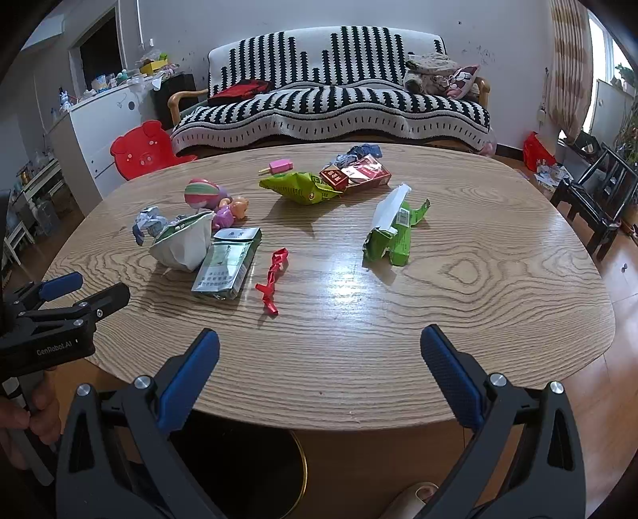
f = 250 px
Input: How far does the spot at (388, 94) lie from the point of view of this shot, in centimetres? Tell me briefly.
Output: The spot at (388, 94) appears at a camera distance of 89.2 centimetres.
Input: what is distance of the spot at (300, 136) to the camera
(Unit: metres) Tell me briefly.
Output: The spot at (300, 136) sits 0.999 metres from the camera.
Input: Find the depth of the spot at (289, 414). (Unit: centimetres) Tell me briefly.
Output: The spot at (289, 414) lies at roughly 15.8 centimetres from the camera.
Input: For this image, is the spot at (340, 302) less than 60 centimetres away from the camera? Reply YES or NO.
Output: YES.
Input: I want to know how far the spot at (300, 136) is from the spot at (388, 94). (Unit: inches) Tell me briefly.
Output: The distance of the spot at (300, 136) from the spot at (388, 94) is about 18.0 inches.
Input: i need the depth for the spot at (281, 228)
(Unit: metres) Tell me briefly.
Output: The camera sees the spot at (281, 228) at a depth of 0.310 metres.
